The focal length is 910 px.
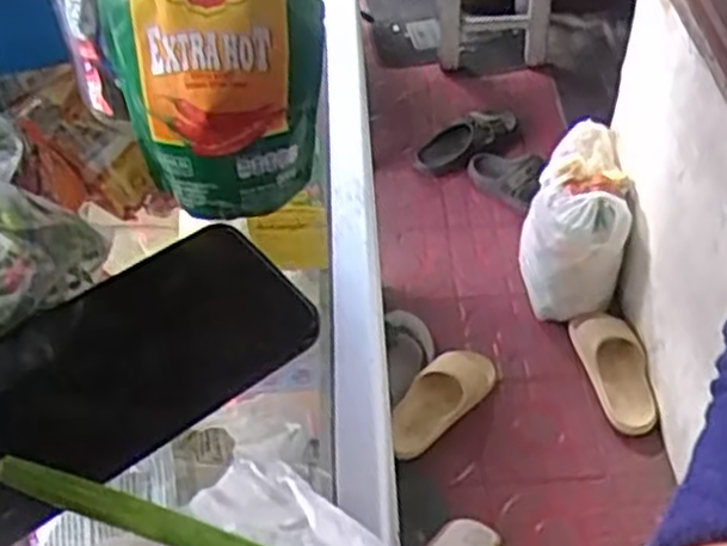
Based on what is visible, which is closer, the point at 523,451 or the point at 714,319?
the point at 714,319

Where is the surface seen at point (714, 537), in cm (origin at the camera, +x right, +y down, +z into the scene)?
(10.5, 7.9, 27.3)

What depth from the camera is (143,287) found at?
0.41m

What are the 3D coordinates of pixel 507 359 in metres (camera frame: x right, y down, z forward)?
(0.253, 0.150, 1.593)

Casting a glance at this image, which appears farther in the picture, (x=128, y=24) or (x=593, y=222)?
(x=593, y=222)

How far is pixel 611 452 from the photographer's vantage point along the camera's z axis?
147.9 cm

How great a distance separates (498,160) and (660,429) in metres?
0.68

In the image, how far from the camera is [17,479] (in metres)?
0.34

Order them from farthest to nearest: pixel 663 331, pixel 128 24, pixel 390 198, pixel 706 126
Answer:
pixel 390 198 → pixel 663 331 → pixel 706 126 → pixel 128 24

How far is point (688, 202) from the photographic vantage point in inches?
51.33

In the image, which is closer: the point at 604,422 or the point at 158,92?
the point at 158,92

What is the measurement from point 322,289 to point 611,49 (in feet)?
5.72

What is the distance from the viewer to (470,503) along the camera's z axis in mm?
1410

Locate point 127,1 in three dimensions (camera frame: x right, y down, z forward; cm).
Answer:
(-10.5, -12.0, 40.2)

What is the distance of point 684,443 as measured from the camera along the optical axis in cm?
136.5

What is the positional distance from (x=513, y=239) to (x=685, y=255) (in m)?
0.53

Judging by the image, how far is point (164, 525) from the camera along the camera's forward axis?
33.3 cm

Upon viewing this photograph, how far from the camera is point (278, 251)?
0.72 m

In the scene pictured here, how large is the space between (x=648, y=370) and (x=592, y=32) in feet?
3.31

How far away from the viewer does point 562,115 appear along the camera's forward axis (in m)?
1.99

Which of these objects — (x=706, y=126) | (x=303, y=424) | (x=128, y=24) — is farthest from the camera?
(x=706, y=126)

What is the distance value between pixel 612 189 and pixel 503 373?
365 mm

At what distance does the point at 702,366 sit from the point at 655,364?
0.545ft
